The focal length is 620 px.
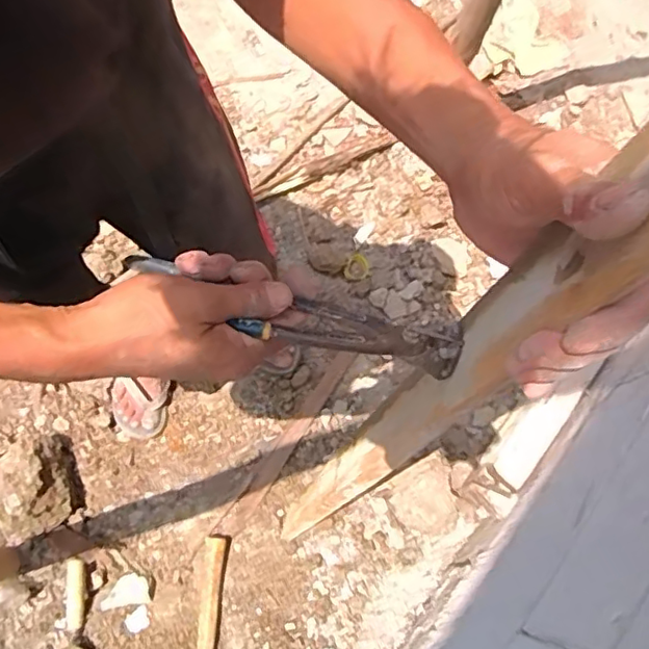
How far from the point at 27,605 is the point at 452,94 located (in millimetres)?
1245

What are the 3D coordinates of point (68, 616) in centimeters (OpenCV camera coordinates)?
(-45.0, 51.0, 107.9)

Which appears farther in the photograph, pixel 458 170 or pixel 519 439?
pixel 519 439

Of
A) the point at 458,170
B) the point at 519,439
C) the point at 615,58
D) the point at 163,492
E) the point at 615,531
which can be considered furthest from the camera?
the point at 615,58

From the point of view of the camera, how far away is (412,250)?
1300mm

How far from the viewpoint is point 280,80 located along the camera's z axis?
4.607ft

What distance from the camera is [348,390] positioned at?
119.9 cm

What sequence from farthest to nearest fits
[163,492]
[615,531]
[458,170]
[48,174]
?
[163,492], [615,531], [48,174], [458,170]

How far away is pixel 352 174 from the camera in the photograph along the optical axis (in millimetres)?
1372

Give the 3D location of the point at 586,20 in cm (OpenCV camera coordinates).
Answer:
(65.7, -76.7, 158.3)

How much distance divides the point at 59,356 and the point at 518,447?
83.7 centimetres

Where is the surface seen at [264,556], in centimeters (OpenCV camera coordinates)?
(-10.5, 40.5, 108.7)

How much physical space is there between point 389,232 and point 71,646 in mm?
971

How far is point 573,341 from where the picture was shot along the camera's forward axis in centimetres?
24.7

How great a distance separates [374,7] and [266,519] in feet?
3.095

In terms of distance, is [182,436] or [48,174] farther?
[182,436]

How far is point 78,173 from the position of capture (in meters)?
0.544

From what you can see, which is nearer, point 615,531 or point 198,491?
point 615,531

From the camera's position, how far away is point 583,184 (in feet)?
0.755

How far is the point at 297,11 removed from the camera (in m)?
0.329

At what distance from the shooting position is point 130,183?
1.898 ft

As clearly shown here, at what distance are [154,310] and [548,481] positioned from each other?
807 mm

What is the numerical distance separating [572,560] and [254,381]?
0.646 meters
